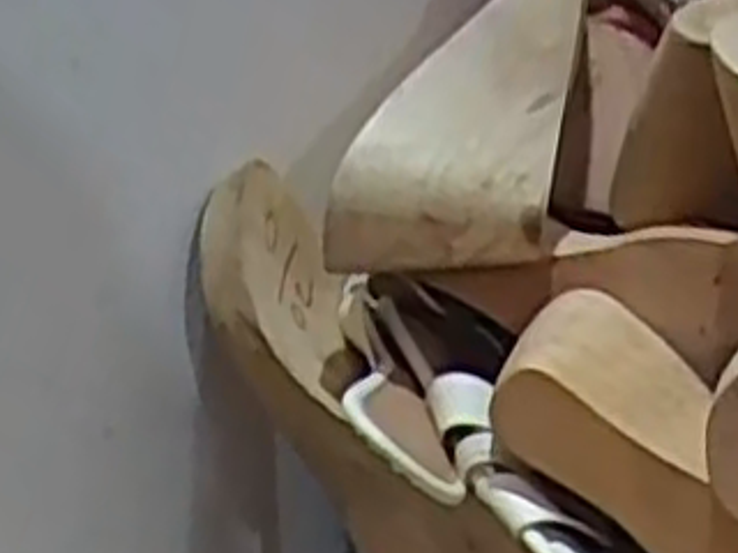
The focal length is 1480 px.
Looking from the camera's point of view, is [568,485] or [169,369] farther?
[169,369]

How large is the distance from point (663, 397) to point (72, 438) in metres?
0.216

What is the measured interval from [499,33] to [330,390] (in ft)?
0.508

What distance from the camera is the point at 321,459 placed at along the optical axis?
576 mm

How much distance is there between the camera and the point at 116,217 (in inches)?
21.94

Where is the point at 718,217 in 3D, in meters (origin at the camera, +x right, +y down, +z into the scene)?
(0.145, -0.025, 0.608)

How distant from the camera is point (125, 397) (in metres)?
0.568

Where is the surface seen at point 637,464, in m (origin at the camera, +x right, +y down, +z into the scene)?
(0.091, 0.064, 0.497)

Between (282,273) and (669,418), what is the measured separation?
174 millimetres

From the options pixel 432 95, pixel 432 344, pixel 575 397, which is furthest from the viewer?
pixel 432 344

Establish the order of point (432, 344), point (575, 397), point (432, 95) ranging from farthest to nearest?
point (432, 344) → point (432, 95) → point (575, 397)

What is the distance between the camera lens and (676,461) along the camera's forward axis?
1.621ft

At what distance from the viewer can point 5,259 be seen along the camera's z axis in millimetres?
511

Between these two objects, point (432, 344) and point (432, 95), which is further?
point (432, 344)

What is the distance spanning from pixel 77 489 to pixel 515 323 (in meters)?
0.184

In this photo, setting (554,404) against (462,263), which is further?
(462,263)

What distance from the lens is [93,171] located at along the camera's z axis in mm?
544

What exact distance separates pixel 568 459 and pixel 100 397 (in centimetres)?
17.6

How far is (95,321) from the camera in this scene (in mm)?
547

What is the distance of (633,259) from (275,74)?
29.3 centimetres

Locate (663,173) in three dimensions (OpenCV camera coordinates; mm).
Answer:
(122, -43, 612)

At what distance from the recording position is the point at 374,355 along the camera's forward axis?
62.1 centimetres

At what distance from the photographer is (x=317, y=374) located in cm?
59.1
